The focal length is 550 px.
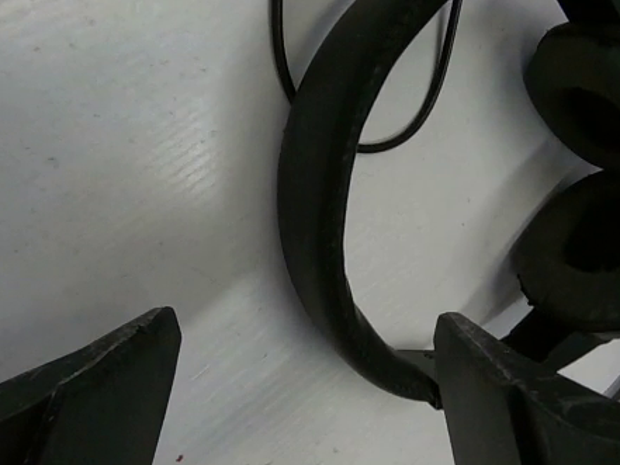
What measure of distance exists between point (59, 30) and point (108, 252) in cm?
6.0

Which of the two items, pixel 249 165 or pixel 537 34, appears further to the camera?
pixel 537 34

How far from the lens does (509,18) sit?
0.22m

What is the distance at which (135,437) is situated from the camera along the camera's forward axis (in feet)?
0.39

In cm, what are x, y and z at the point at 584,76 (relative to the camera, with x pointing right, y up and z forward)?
(9.9, 5.6, 19.9)

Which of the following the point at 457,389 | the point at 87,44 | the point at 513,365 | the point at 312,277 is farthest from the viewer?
the point at 312,277

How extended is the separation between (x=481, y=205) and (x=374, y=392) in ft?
0.31

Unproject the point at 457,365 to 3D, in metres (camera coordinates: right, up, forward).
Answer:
(0.033, -0.030, 0.122)

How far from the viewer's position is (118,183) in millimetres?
160

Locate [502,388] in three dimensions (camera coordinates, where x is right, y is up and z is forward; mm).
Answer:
(32, -26, 90)

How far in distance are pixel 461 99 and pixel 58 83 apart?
0.15m

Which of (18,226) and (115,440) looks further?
(18,226)

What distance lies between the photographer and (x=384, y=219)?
215mm

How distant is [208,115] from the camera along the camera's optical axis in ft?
0.55

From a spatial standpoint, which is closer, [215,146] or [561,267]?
[215,146]

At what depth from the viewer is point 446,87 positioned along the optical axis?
215 millimetres

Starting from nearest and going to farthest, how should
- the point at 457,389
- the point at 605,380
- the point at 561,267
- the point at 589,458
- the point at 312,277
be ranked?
the point at 589,458 < the point at 457,389 < the point at 312,277 < the point at 561,267 < the point at 605,380

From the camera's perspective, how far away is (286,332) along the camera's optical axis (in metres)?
0.20

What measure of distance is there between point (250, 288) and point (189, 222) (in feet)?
0.11

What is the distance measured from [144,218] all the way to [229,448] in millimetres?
95

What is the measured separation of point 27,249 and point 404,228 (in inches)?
5.30

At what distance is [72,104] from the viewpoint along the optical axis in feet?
0.49

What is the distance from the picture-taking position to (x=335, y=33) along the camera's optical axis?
163mm
